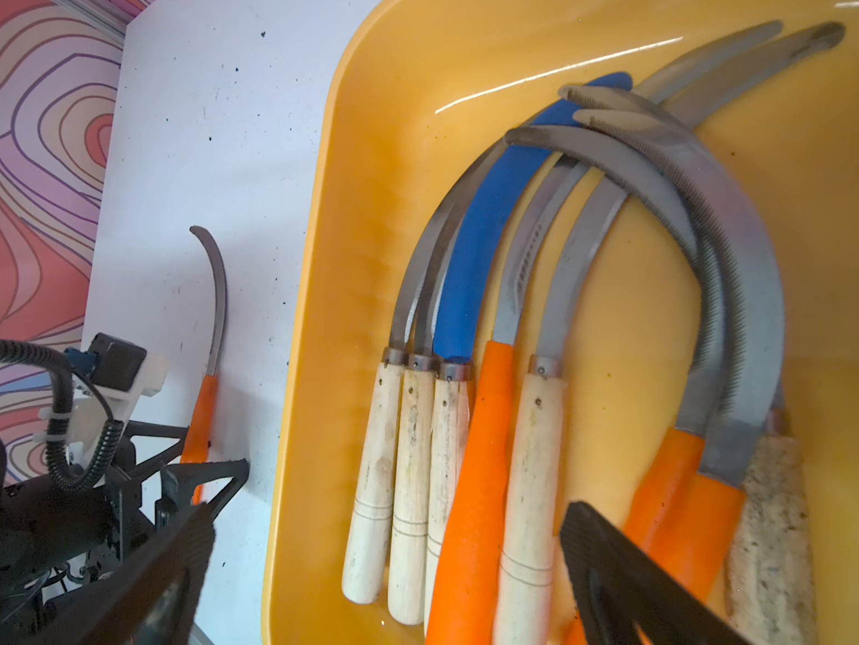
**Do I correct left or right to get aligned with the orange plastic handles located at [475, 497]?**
right

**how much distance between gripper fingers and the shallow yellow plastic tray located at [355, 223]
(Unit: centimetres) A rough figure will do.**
17 cm

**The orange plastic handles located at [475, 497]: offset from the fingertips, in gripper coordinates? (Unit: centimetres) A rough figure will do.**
4 cm right; 7 cm down; 6 cm forward

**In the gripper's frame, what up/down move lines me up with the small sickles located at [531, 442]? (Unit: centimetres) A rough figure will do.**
4 cm down

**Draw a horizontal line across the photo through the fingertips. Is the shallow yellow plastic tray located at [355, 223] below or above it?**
above

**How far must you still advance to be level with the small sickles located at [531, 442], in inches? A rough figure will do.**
3 in

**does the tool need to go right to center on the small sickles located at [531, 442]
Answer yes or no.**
yes

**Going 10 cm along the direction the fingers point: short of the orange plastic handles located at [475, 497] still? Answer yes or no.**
no

